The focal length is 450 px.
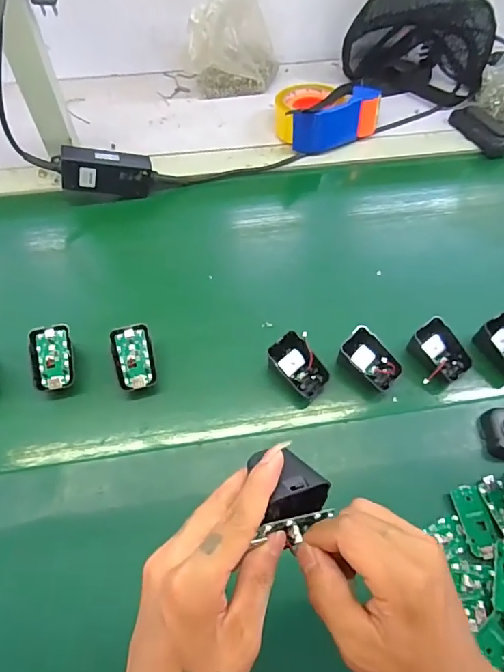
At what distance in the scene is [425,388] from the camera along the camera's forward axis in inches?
19.55

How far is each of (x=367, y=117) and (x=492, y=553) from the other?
0.602 meters

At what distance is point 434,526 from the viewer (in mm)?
429

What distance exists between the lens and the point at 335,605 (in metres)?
0.245

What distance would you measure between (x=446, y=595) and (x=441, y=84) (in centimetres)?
86.3

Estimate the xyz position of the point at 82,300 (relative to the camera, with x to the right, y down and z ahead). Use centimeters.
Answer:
(-25.6, -5.4, 68.1)

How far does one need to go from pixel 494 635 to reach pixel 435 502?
0.112 metres

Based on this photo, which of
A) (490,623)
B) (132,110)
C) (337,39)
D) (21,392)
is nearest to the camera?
(490,623)

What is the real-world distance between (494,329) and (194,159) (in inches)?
18.95

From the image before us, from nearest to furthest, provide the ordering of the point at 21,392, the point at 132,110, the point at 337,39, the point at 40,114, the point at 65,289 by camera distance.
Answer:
the point at 21,392 → the point at 40,114 → the point at 65,289 → the point at 132,110 → the point at 337,39

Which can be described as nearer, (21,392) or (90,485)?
(90,485)

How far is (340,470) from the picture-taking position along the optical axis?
0.454 metres

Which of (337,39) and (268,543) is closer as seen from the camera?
(268,543)

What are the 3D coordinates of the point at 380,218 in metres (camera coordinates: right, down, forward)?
(0.186, -0.171, 0.650)

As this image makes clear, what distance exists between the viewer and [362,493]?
1.465ft

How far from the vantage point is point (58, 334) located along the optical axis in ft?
1.607

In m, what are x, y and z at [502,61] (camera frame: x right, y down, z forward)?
(0.433, -0.475, 0.775)

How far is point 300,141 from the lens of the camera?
0.687m

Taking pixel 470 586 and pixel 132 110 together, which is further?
pixel 132 110

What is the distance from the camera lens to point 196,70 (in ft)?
2.404

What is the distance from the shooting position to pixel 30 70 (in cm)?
52.6

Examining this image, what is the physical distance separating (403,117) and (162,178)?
429 millimetres

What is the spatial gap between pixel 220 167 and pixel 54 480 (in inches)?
19.28
